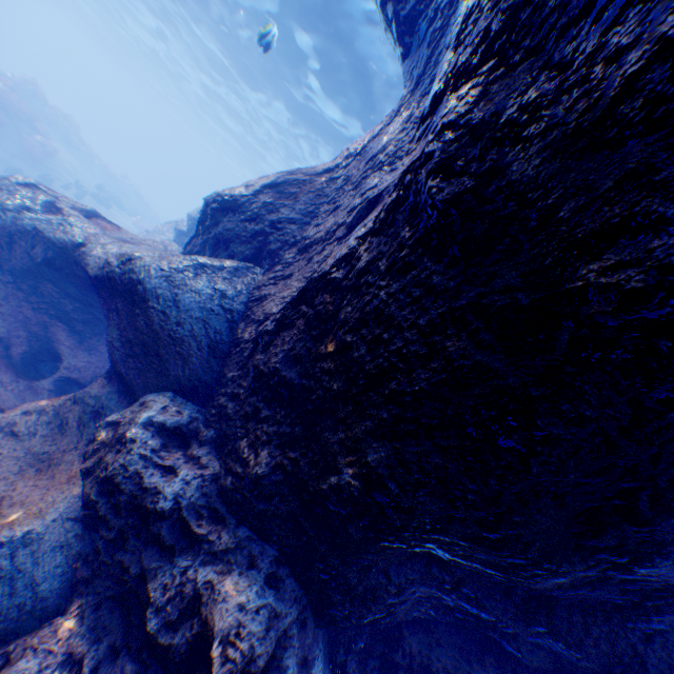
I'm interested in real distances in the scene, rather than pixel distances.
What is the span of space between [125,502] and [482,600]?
2.90 m

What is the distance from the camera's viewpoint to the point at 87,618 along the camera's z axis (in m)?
2.67

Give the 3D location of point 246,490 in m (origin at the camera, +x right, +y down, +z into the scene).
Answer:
(-0.70, 1.19, 2.62)

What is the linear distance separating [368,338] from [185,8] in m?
28.4

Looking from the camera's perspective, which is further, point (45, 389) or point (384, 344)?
point (45, 389)

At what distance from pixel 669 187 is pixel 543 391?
0.79 meters

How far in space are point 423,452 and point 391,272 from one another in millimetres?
1036

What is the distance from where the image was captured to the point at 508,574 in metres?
2.02

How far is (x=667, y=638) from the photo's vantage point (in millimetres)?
2154

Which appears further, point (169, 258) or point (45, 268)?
point (45, 268)

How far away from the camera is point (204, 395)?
385cm

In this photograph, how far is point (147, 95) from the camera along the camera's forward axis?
197 ft

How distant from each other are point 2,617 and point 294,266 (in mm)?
3937

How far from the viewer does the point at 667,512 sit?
1.47 m

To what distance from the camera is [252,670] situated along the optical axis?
2.25m

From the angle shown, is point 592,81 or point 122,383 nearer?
point 592,81

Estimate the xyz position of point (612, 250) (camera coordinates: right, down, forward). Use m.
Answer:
(0.91, -0.29, 1.12)

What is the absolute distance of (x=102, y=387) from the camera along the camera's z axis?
4391 mm

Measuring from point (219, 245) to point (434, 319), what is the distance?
4511 mm

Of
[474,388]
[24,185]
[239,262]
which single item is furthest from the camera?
[24,185]

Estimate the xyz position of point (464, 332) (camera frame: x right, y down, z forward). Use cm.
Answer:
(63, -2, 165)

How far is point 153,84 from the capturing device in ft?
158

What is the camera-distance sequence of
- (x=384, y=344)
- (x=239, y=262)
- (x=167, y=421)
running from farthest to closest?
(x=239, y=262) → (x=167, y=421) → (x=384, y=344)
